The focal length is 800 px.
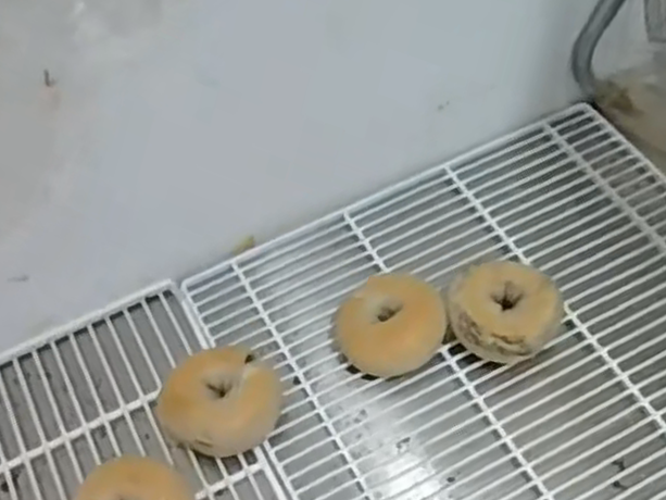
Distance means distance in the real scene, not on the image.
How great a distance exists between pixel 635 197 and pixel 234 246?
17.27 inches

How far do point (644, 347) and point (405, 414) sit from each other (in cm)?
24.6

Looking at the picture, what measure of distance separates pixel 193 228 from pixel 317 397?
0.678ft

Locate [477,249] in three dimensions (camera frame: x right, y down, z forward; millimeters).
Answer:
(156, 1, 865)

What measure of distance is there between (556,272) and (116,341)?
467 millimetres

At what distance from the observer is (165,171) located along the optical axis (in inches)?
29.44

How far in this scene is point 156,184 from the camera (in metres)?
0.754

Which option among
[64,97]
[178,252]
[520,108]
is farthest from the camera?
[520,108]

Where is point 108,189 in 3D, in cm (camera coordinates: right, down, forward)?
(-19.9, -5.1, 73.3)

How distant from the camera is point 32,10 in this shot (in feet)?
1.961

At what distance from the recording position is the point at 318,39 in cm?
72.1

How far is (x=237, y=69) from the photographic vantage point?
71.0 centimetres

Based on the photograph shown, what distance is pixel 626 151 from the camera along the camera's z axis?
93.1 centimetres

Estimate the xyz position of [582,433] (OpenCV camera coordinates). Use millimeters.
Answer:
(232, 169, 719)

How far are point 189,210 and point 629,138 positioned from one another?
1.702ft

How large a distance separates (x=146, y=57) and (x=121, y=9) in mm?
46

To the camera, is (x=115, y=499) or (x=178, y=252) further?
(x=178, y=252)

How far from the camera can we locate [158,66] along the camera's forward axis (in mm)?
677

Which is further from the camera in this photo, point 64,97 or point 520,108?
point 520,108

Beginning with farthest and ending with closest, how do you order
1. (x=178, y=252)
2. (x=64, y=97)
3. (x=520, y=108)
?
1. (x=520, y=108)
2. (x=178, y=252)
3. (x=64, y=97)

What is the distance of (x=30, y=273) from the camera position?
2.506ft

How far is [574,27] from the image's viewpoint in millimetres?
860

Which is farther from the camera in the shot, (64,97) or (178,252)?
(178,252)
